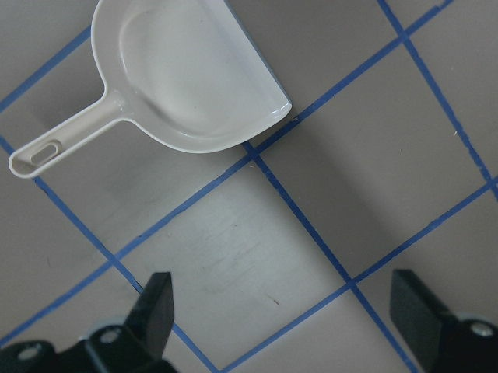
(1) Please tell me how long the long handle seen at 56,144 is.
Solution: Approx. 0.144 m.
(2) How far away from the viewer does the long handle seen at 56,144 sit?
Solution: Approx. 0.383 m.
